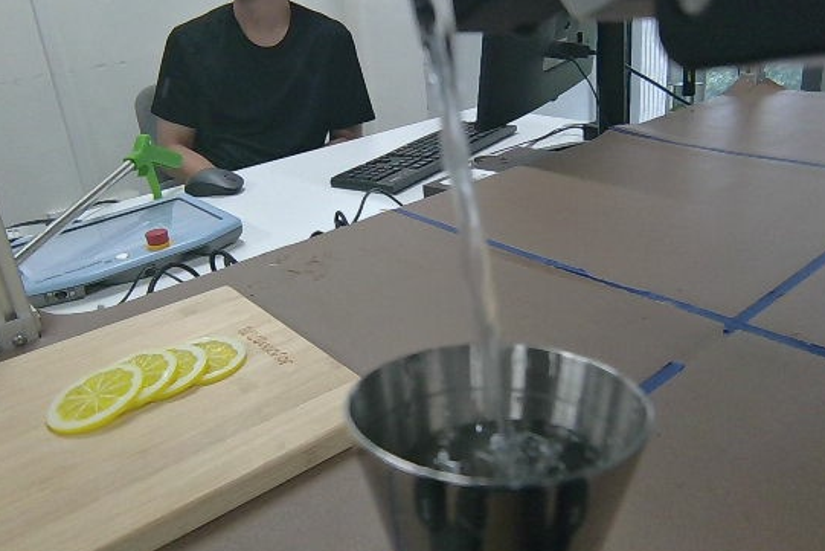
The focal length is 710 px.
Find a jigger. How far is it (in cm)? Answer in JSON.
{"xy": [494, 547], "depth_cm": 10.3}
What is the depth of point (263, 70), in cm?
165.6
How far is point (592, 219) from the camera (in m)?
0.718
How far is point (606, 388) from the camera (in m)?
0.129
